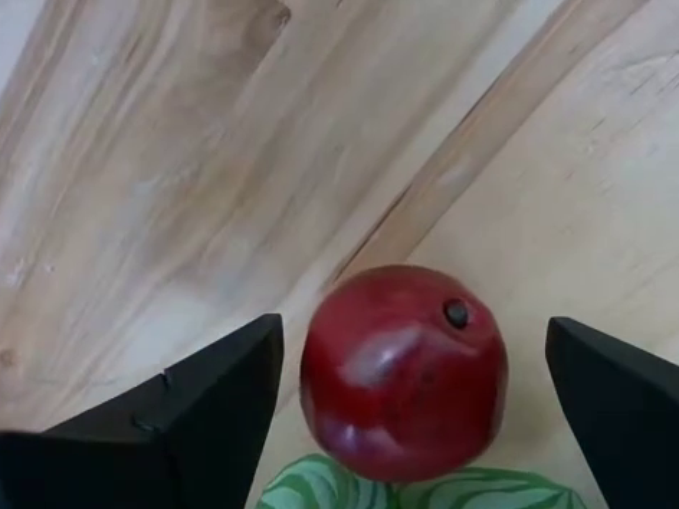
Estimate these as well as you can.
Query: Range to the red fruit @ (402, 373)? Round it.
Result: 4 inches, roughly.
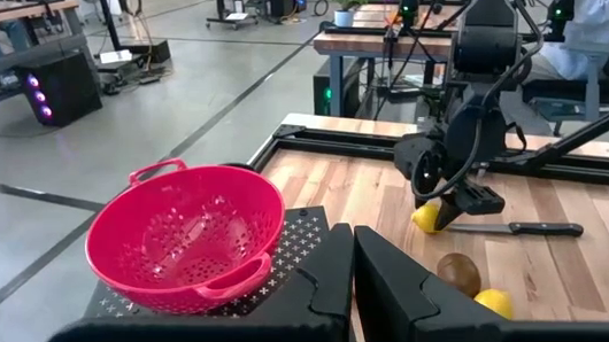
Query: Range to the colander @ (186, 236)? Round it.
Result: 14 inches, roughly.
